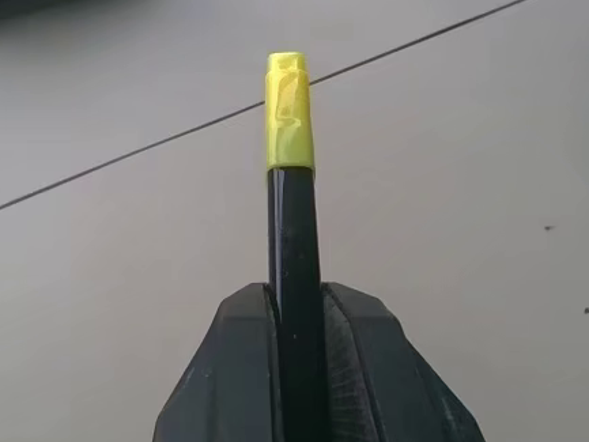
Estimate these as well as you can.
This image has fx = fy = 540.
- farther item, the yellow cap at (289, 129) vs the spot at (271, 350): The yellow cap at (289, 129)
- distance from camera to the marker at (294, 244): 10 centimetres
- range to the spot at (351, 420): 7 centimetres
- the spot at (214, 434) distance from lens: 6 centimetres
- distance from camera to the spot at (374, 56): 27 centimetres
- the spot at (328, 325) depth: 9 centimetres
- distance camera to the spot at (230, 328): 7 centimetres
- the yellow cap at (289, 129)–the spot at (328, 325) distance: 4 centimetres
